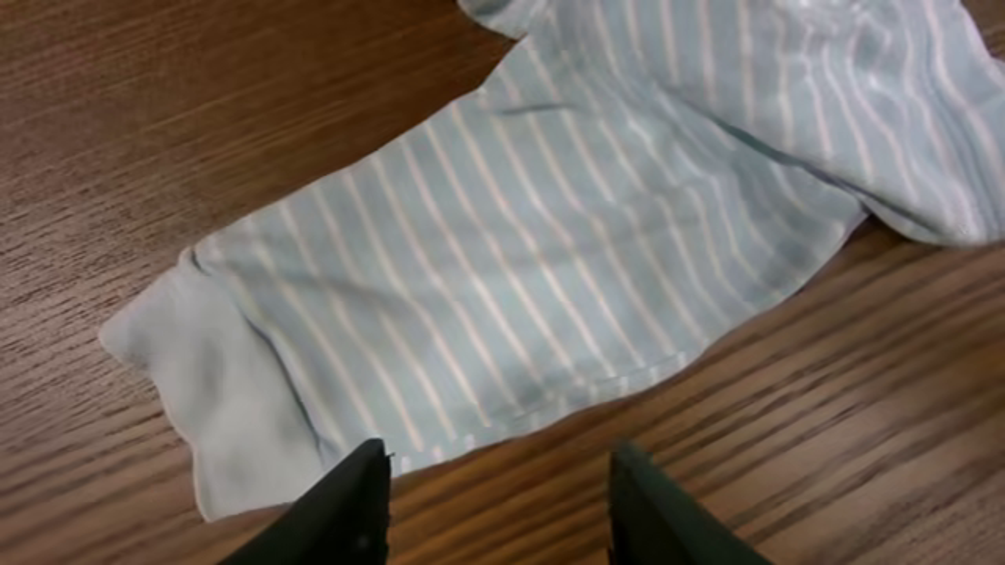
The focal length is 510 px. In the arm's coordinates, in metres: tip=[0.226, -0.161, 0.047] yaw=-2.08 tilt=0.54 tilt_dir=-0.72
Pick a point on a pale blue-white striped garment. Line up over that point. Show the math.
Pale blue-white striped garment: pixel (504, 273)
Spot straight below the gripper: (475, 407)
Error right in the image ≈ 0.008 m
Error up in the image ≈ 0.041 m
Image right, in the arm's axes = (cos(yaw), sin(yaw)) = (cos(-2.08), sin(-2.08)) = (-0.487, -0.873)
Image up, in the arm's axes = (-sin(yaw), cos(yaw)) = (0.873, -0.487)
Move = error right × image right + error up × image up = 0.008 × (-0.487, -0.873) + 0.041 × (0.873, -0.487) = (0.032, -0.027) m
Target = tip + move = (0.226, -0.161) + (0.032, -0.027) = (0.258, -0.188) m
Length of the move = √(0.032² + (-0.027)²) = 0.042 m
Lined up already (within 0.02 m)? 0.042 ≥ 0.02, so no
